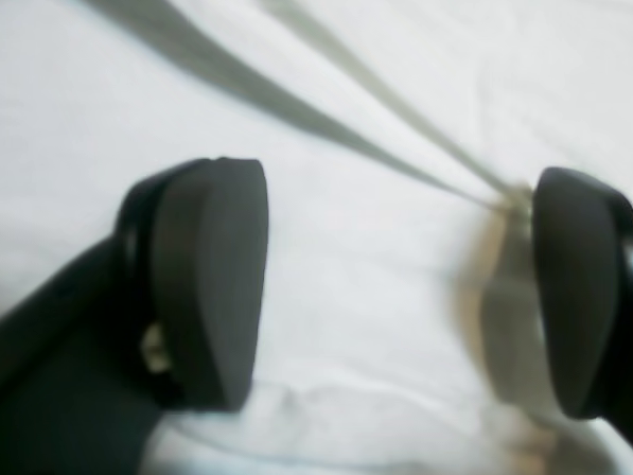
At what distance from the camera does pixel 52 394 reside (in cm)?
7.2

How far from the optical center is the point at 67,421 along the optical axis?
75mm

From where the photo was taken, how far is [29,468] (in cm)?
7.0

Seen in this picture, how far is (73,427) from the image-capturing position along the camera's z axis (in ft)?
0.248

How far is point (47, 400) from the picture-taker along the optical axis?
0.072 meters

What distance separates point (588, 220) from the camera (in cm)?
8.4
